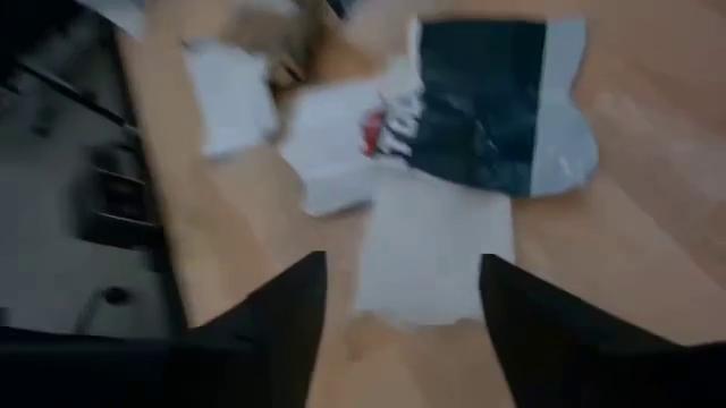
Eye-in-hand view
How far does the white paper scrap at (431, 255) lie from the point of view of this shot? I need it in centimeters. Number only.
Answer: 16.9
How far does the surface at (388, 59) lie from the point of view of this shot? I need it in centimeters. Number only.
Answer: 24.1
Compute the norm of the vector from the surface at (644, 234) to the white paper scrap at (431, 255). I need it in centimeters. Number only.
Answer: 9.3
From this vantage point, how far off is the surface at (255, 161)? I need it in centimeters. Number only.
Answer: 26.2
